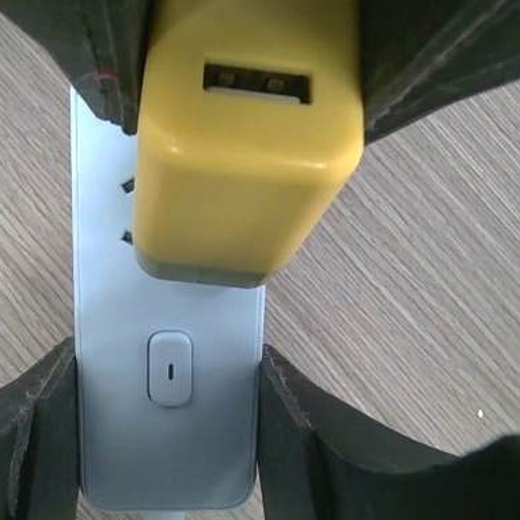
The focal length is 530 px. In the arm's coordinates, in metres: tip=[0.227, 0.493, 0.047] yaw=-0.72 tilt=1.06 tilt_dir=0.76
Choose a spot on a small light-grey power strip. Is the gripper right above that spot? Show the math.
Small light-grey power strip: at (170, 447)
Spot straight below the gripper: (172, 354)
Gap right in the image ≈ -0.003 m
Gap up in the image ≈ -0.022 m
Image right, in the arm's axes = (cos(yaw), sin(yaw)) = (cos(-0.72), sin(-0.72)) = (0.752, -0.659)
Image up, in the arm's axes = (-sin(yaw), cos(yaw)) = (0.659, 0.752)
Move = gap right × image right + gap up × image up = -0.003 × (0.752, -0.659) + (-0.022) × (0.659, 0.752) = (-0.017, -0.015) m
Goal = tip + move = (0.227, 0.493) + (-0.017, -0.015) = (0.210, 0.478) m
Distance to move = √((-0.017)² + (-0.015)²) = 0.023 m
Lined up (within 0.02 m)? 0.023 ≥ 0.02, so no
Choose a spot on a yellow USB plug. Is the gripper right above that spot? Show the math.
Yellow USB plug: at (240, 141)
Spot straight below the gripper: (172, 354)
Gap right in the image ≈ -0.006 m (as if seen from straight overhead; perspective puts the point's pixel right of the landing spot)
Gap up in the image ≈ 0.017 m
Image right, in the arm's axes = (cos(yaw), sin(yaw)) = (cos(-0.72), sin(-0.72)) = (0.752, -0.659)
Image up, in the arm's axes = (-sin(yaw), cos(yaw)) = (0.659, 0.752)
Move = gap right × image right + gap up × image up = -0.006 × (0.752, -0.659) + 0.017 × (0.659, 0.752) = (0.007, 0.017) m
Goal = tip + move = (0.227, 0.493) + (0.007, 0.017) = (0.234, 0.510) m
Distance to move = √(0.007² + 0.017²) = 0.018 m
Lined up (within 0.02 m)? 0.018 < 0.02, so yes
